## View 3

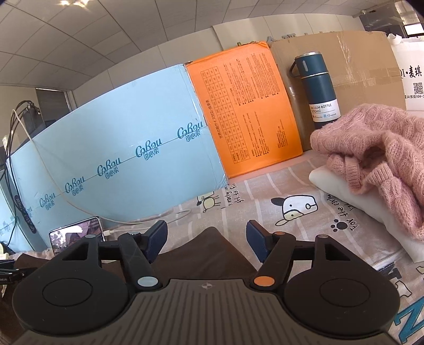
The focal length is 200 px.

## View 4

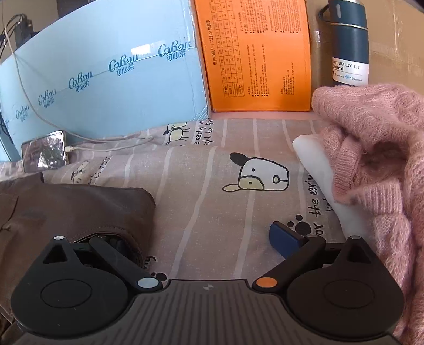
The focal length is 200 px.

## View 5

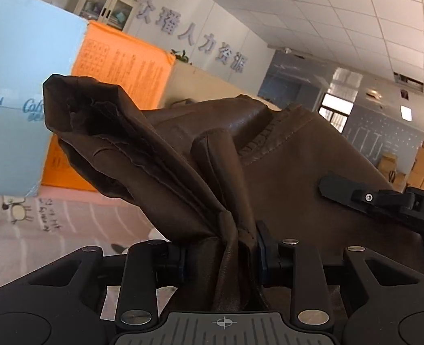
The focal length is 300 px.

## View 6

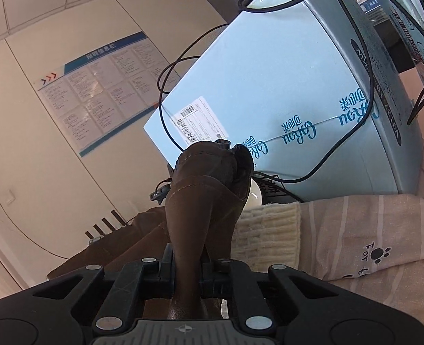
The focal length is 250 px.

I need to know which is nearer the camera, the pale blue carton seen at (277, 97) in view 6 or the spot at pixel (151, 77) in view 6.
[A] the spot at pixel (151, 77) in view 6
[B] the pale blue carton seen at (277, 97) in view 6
B
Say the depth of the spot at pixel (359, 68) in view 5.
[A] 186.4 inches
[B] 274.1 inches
A
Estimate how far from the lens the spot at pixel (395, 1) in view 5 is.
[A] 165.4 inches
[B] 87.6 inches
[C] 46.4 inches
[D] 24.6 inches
B
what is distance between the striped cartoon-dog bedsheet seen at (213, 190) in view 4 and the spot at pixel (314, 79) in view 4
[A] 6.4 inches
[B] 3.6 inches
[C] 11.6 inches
C
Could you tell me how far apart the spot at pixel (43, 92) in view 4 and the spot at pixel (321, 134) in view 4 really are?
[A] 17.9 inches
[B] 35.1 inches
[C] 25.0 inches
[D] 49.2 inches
A
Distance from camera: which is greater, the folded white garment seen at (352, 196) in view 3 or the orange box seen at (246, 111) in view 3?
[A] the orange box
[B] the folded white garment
A
